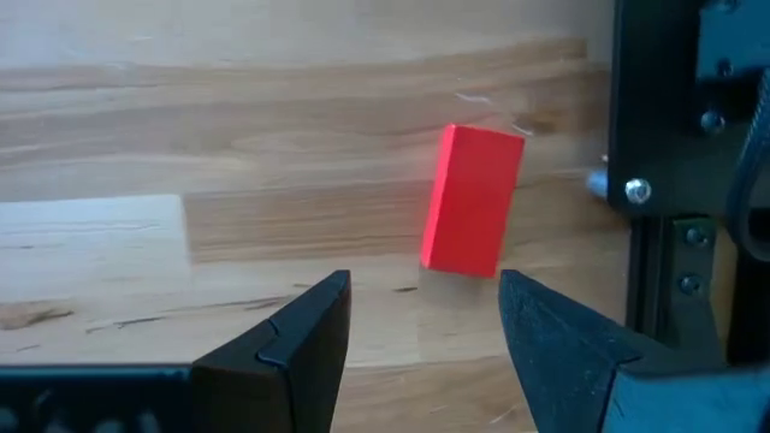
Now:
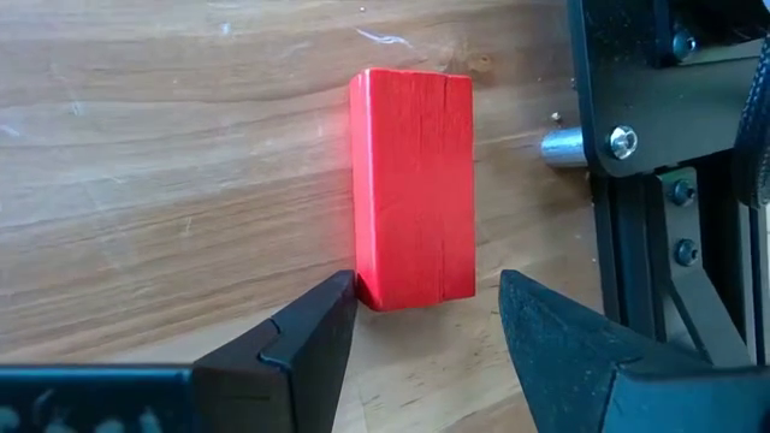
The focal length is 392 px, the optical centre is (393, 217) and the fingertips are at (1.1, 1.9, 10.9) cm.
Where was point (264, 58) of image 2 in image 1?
[391, 109]
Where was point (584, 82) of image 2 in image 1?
[612, 143]
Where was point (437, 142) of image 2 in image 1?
[490, 175]
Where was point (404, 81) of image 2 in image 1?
[476, 135]
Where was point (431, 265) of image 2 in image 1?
[469, 251]
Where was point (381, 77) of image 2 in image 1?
[462, 131]
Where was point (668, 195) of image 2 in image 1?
[680, 237]
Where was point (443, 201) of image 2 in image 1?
[486, 210]
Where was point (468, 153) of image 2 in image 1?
[511, 181]
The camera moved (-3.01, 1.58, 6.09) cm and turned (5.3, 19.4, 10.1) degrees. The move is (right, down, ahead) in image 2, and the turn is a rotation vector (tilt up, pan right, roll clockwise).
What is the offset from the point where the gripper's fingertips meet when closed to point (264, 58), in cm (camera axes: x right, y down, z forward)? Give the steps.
Same point in image 1: (391, 109)
Lens distortion: small
Corrected for the turn = (391, 109) rotated by (-5.3, -19.4, -10.1) degrees = (238, 155)
Shift in y = 155 − 58 = 97 px
Pixels from centre = 155 − 217 = -62 px
Depth = (focal length × move down − pixels from centre × move ahead) / shift = (392 × 1.58 − (-62) × 6.09) / 97 = (619.36 − (-377.58)) / 97 = 996.94 / 97 = 10.3 cm
Right of the camera = (x − centre x) × depth / focal length = (264 − 393) × 10.3 / 392 = -3.4 cm
Down from the camera = (y − centre y) × depth / focal length = (58 − 217) × 10.3 / 392 = -4.2 cm
From the fingertips = (right, down, depth) − fingertips = (-3.4, -4.2, 10.3) − (1.1, 1.9, 10.9) = (-4.5, -6.1, -0.6) cm
Between the fingers? no
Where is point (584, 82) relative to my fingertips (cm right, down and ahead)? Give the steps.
Same point in image 1: (612, 143)
Lens distortion: small
Corrected for the turn = (612, 143) rotated by (-5.3, -19.4, -10.1) degrees = (448, 164)
Shift in x = 448 − 584 = -136 px
Pixels from centre = 448 − 393 = 55 px
Depth = (focal length × move right − pixels from centre × move ahead) / shift = (392 × (-3.01) − 55 × 6.09) / (-136) = (-1179.92 − 334.95) / (-136) = -1514.87 / (-136) = 11.1 cm
Right of the camera = (x − centre x) × depth / focal length = (584 − 393) × 11.1 / 392 = 5.4 cm
Down from the camera = (y − centre y) × depth / focal length = (82 − 217) × 11.1 / 392 = -3.8 cm
From the fingertips = (right, down, depth) − fingertips = (5.4, -3.8, 11.1) − (1.1, 1.9, 10.9) = (4.3, -5.7, 0.2) cm
Between the fingers? no
